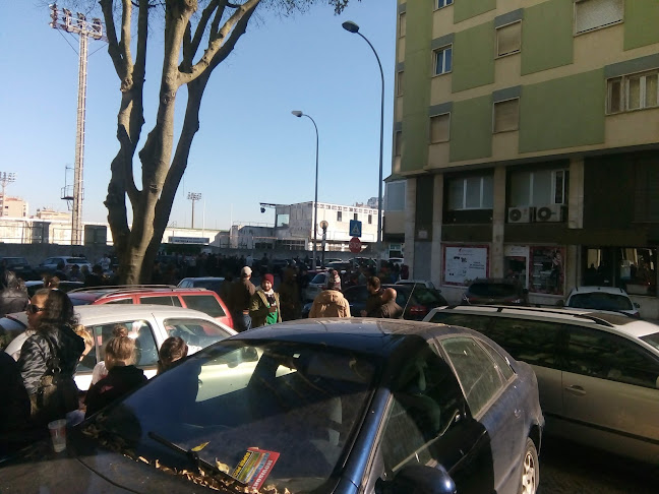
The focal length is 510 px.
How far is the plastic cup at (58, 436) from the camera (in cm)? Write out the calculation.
Endpoints: (57, 419), (57, 453)
Physical span: about 15.5 cm
Apparent span = 453 - 419 = 34 px
Distance = focal length * physical span / apparent span = 510 * 15.5 / 34 = 232.5 cm
